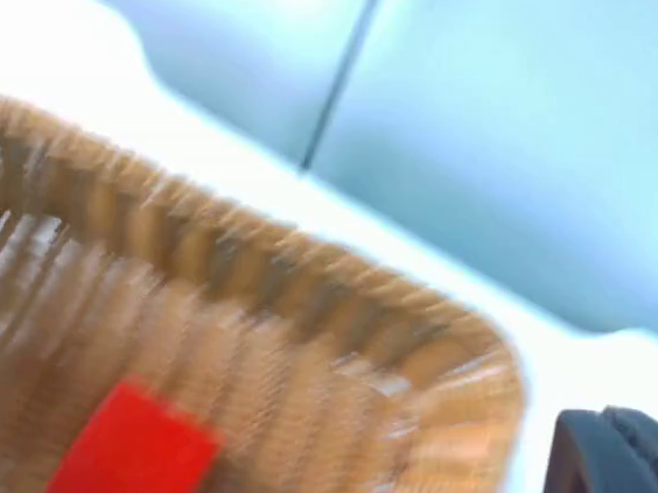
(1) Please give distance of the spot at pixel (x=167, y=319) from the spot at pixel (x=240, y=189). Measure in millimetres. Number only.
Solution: 103
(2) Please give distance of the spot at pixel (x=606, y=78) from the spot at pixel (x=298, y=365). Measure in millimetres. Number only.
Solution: 238
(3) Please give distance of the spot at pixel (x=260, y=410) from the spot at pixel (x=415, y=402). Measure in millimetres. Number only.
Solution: 94
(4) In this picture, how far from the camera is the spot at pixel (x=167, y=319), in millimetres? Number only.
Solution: 415
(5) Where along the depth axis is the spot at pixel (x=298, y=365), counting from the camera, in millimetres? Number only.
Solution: 424
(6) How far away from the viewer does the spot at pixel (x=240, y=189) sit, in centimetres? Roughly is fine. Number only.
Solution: 47
